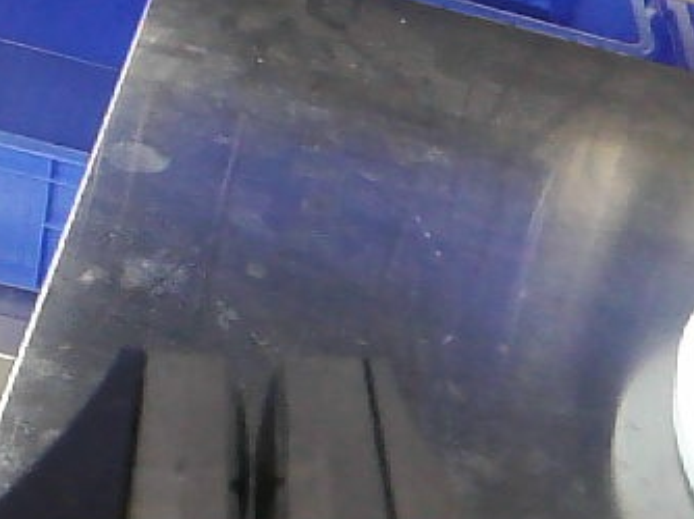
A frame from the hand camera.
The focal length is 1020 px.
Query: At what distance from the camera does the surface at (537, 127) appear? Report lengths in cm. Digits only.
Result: 49.2
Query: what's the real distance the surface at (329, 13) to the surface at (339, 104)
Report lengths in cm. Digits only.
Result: 7.0
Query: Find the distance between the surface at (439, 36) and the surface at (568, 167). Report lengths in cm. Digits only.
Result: 9.8
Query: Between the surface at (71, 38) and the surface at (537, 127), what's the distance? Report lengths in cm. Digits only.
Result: 67.4
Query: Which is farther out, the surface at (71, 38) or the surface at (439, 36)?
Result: surface at (71, 38)
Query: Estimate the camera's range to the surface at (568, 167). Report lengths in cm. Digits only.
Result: 47.9
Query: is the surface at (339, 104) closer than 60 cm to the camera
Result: yep
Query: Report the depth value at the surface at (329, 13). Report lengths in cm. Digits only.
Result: 51.1
